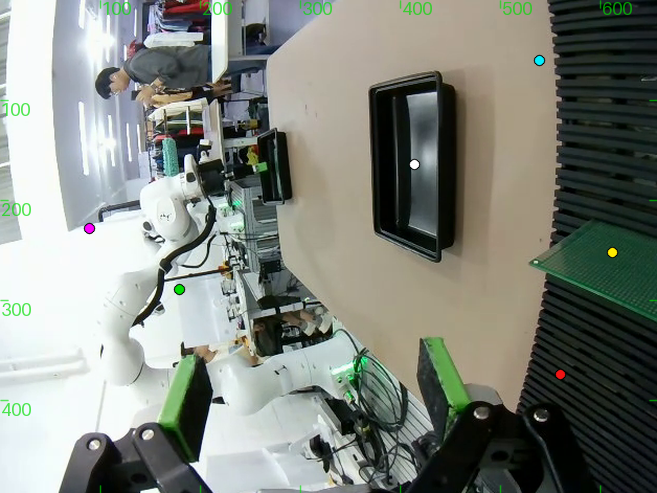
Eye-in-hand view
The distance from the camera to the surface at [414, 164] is 0.43 meters.
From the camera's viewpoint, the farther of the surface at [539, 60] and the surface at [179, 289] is the surface at [179, 289].
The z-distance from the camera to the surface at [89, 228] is 3.59 meters.
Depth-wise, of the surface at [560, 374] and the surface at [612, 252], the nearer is the surface at [612, 252].
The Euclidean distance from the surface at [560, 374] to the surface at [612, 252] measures 0.12 meters.
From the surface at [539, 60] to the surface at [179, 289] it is 2.83 meters.
